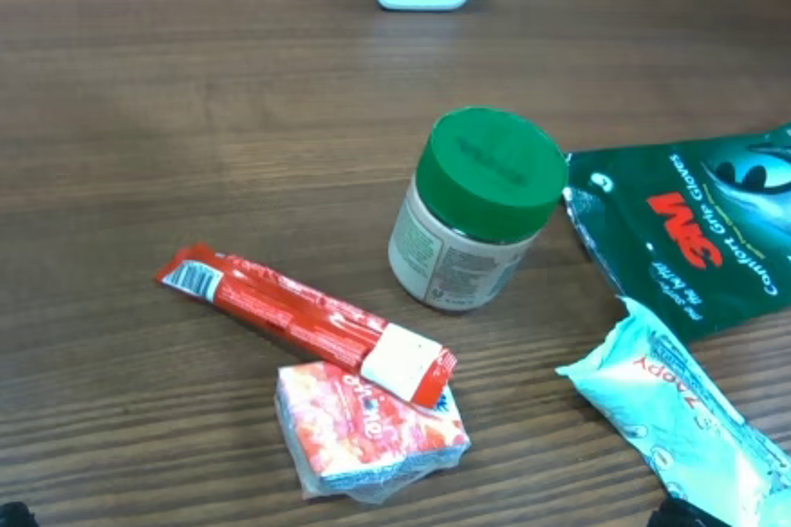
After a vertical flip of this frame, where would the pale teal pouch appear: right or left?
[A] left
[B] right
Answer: [B] right
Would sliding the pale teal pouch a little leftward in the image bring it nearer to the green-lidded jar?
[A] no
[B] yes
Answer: [B] yes
